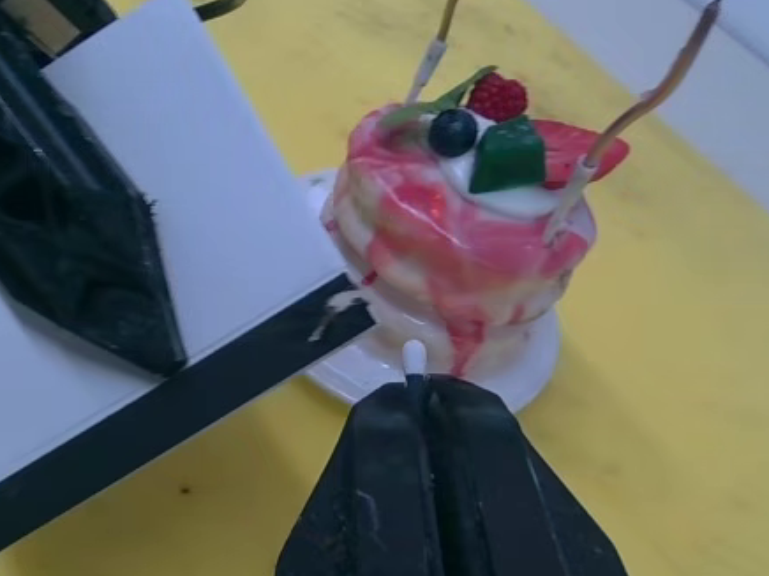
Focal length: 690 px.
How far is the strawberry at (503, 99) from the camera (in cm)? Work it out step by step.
Physical span ≈ 1.7 cm
Edge pixels: (472, 87), (525, 108)
Span in pixels = √((525 − 472)² + (108 − 87)²) = 57 px
Depth = focal length × physical span ÷ span in pixels = 690 × 1.7 ÷ 57 = 20.6 cm
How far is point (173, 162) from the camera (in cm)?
12.2
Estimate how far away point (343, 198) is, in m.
0.22
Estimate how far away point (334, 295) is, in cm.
11.9
